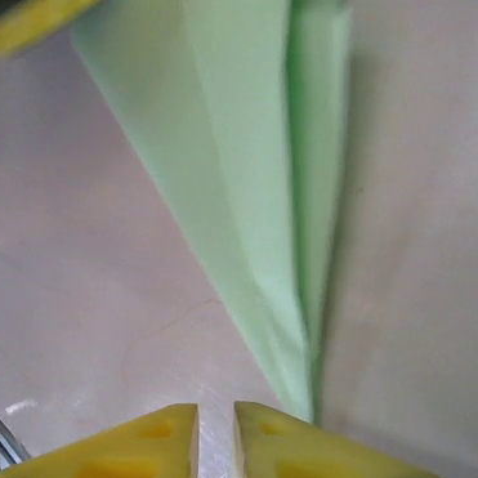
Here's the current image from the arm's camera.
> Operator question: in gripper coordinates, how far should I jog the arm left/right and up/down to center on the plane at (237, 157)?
right 5 mm / up 38 mm
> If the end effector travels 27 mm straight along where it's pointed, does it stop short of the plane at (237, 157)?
yes
